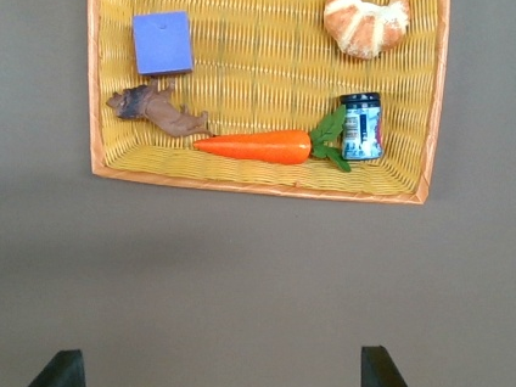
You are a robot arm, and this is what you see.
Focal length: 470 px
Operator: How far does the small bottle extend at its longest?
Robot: The object referred to as the small bottle is roughly 77 mm long.
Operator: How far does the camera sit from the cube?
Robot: The camera is separated from the cube by 512 mm.
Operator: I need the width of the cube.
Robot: Edge to edge, the cube spans 60 mm.
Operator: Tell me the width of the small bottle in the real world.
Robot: The real width of the small bottle is roughly 43 mm.
